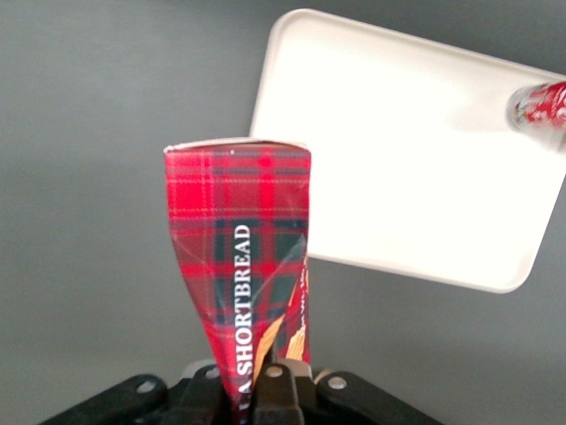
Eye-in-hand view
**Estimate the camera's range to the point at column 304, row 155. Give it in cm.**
10.6cm.

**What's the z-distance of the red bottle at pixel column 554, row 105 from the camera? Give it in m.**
Its depth is about 0.380m.

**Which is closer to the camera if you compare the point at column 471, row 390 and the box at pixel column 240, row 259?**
The box at pixel column 240, row 259, it seems.

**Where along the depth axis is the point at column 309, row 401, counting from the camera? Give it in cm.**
10.8cm from the camera.

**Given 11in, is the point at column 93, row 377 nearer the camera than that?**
no

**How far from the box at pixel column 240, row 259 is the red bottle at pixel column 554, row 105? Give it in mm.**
That's roughly 410mm.

